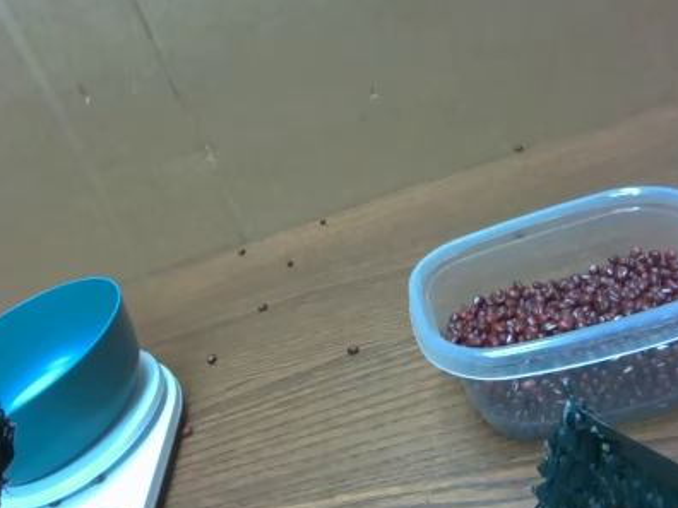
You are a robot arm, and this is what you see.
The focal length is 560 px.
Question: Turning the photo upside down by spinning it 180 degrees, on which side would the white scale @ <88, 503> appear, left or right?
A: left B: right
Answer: B

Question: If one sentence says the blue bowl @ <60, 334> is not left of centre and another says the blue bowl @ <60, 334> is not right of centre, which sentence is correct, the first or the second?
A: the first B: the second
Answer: B

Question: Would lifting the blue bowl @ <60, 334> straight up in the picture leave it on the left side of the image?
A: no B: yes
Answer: B

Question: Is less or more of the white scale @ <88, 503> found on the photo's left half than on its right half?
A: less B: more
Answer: B

